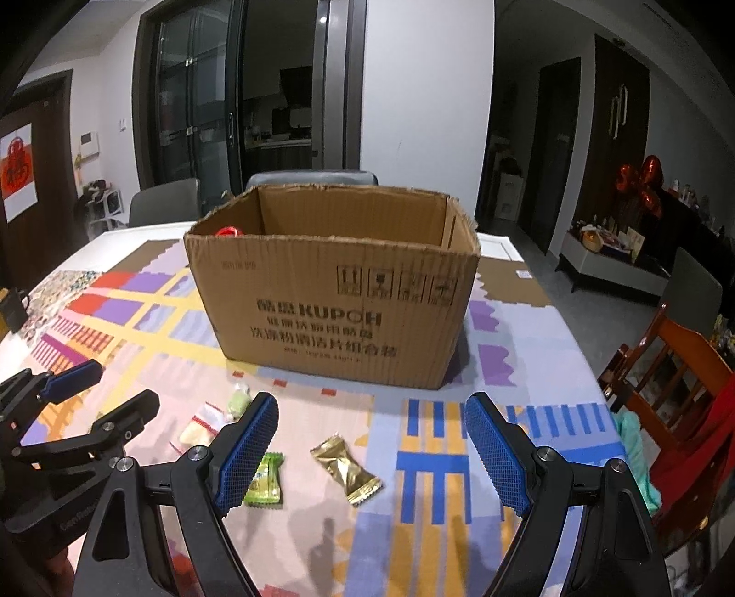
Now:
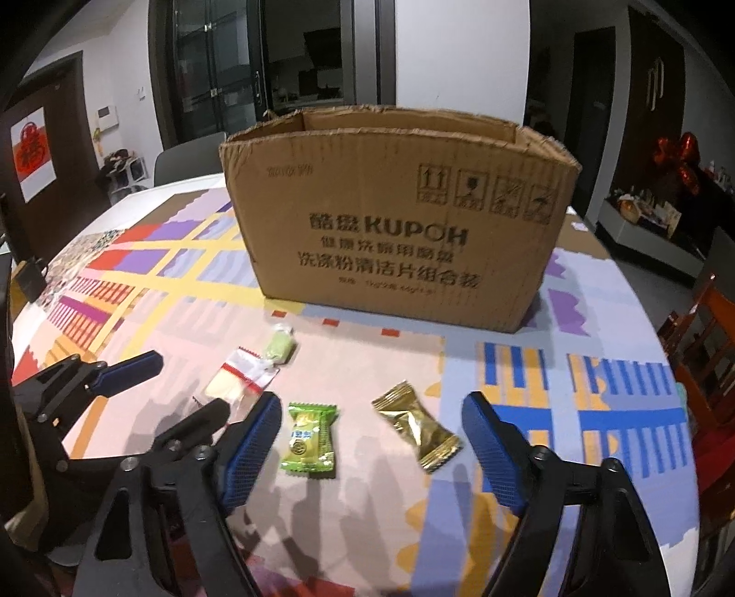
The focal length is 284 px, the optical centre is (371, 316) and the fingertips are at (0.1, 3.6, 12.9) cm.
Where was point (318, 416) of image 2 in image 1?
[267, 460]
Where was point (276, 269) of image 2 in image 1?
[234, 339]
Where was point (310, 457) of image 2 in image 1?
[262, 492]
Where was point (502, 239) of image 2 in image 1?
[412, 320]
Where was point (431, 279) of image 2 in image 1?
[357, 351]
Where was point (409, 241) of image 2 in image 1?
[335, 322]
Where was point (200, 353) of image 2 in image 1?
[174, 405]
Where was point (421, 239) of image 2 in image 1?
[344, 321]
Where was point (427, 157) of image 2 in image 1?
[343, 259]
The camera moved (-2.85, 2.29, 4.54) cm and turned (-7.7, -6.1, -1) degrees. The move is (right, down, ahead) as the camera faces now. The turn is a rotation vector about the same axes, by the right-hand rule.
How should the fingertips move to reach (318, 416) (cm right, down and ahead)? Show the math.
In image 1: (267, 460)
Lens distortion: too large to triangulate
Depth by eye ≈ 16.3 cm
Right of the camera ≈ -3.2 cm
Down from the camera ≈ 6.1 cm
From the fingertips = (right, down, depth) − fingertips = (-3.2, 6.1, 16.3) − (0.1, 3.6, 12.9) = (-3.3, 2.5, 3.4) cm
Between the fingers? no
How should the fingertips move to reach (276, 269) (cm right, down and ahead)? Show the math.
In image 1: (234, 339)
Lens distortion: too large to triangulate
Depth by eye ≈ 22.3 cm
Right of the camera ≈ -7.8 cm
Down from the camera ≈ -3.8 cm
From the fingertips = (right, down, depth) − fingertips = (-7.8, -3.8, 22.3) − (0.1, 3.6, 12.9) = (-7.9, -7.4, 9.4) cm
Between the fingers? no
